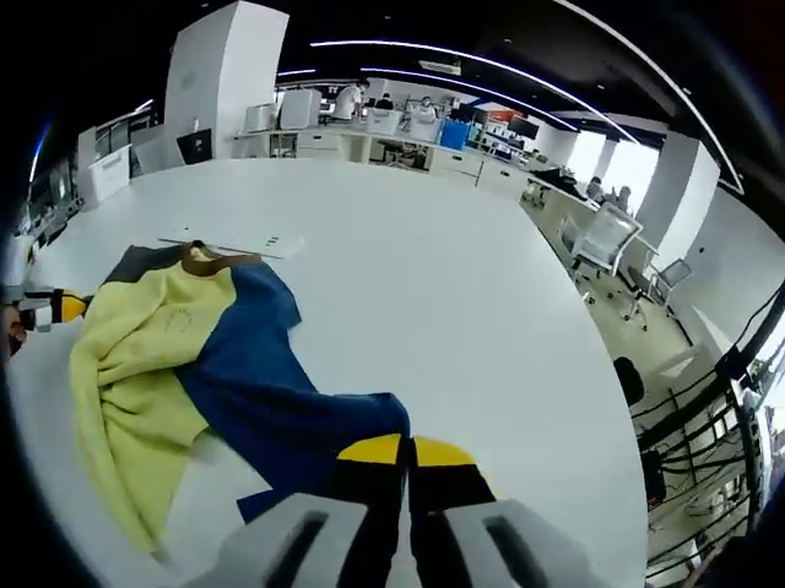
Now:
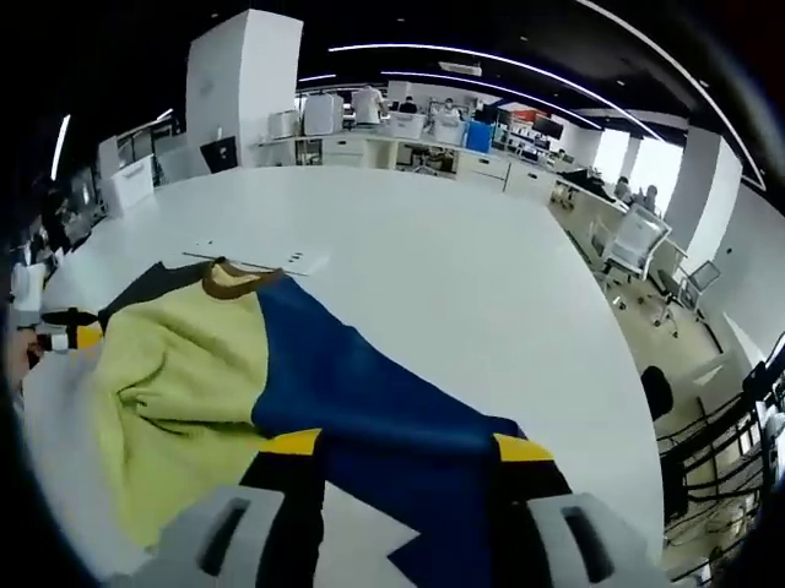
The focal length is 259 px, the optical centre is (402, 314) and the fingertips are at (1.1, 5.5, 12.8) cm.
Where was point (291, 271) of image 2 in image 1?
[267, 254]
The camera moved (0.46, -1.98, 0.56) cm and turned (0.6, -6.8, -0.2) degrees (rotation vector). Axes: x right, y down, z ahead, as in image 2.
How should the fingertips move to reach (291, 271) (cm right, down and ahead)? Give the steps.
Same point in image 1: (267, 254)
Lens distortion: too large to triangulate
Depth ≈ 30.8 cm
Right of the camera ≈ -14.4 cm
Down from the camera ≈ -5.6 cm
From the fingertips = (right, down, depth) - fingertips = (-14.4, -5.6, 30.8) - (1.1, 5.5, 12.8) = (-15.5, -11.1, 18.0) cm
Between the fingers? no
